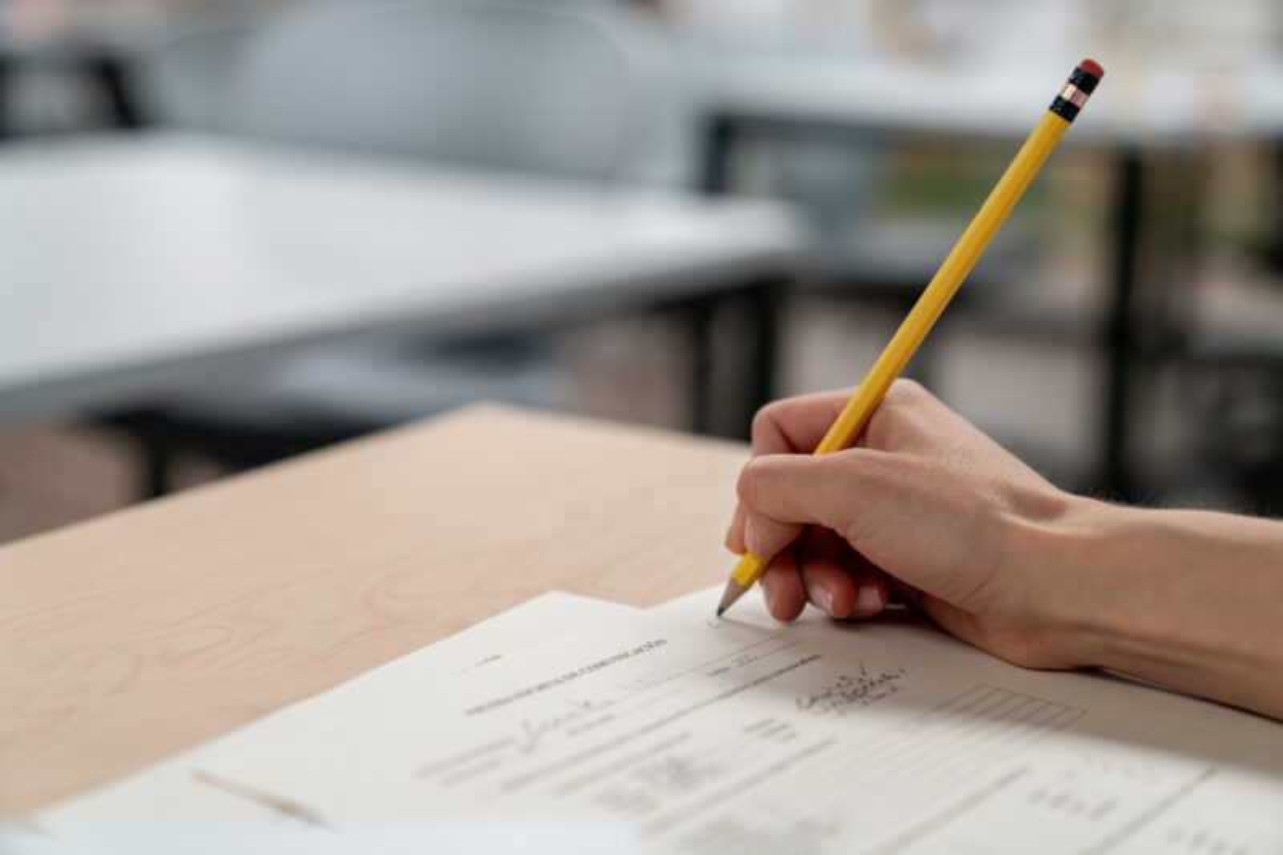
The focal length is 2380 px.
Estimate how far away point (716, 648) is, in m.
0.701
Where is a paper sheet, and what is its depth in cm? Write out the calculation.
Location: (348, 698)
Edge pixels: (45, 828), (627, 607)
Size in pixels = √((627 - 45)² + (828 - 607)²) = 623 px
Real size ≈ 17.0 cm
Distance from the camera = focal length · real size / size in pixels = 2380 · 17.0 / 623 = 64.9 cm
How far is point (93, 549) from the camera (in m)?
0.777
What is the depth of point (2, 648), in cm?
68.9
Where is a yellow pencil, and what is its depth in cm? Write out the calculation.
Location: (938, 291)
Edge pixels: (717, 613), (1097, 64)
Size in pixels = √((1097 - 717)² + (613 - 64)²) = 668 px
Real size ≈ 19.8 cm
Distance from the camera = focal length · real size / size in pixels = 2380 · 19.8 / 668 = 70.5 cm
